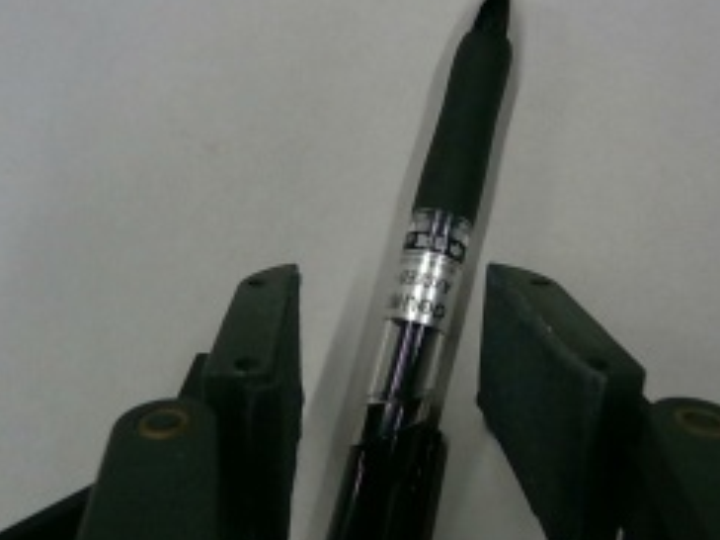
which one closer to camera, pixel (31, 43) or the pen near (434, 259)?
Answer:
the pen near (434, 259)
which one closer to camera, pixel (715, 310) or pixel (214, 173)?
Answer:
pixel (715, 310)
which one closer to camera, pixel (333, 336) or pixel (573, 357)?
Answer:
pixel (573, 357)
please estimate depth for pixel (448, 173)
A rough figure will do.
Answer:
~12 cm
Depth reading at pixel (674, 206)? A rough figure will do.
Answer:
~12 cm
